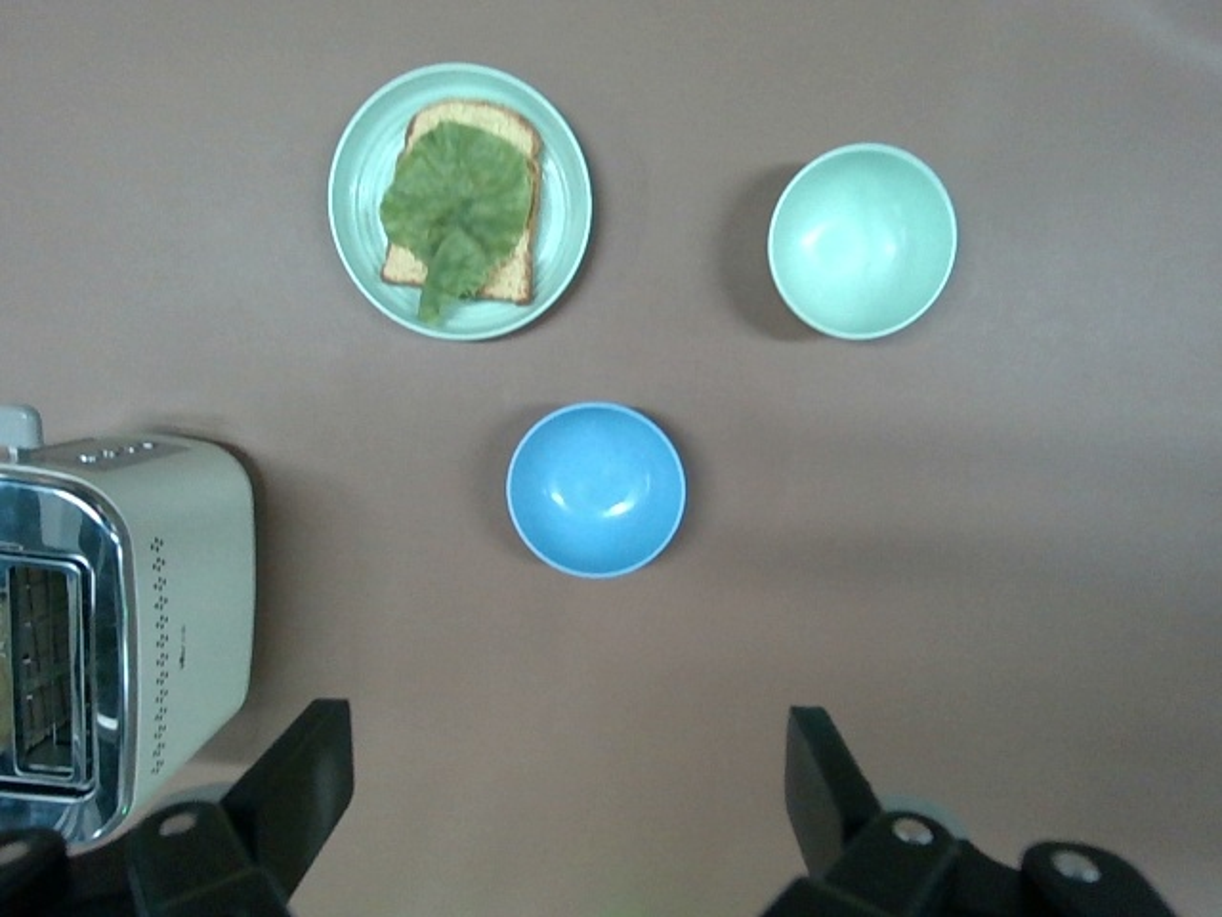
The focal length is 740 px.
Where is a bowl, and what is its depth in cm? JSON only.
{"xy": [863, 237], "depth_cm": 56.9}
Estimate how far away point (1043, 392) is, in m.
0.597
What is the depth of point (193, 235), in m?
0.586
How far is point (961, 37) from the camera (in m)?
0.555
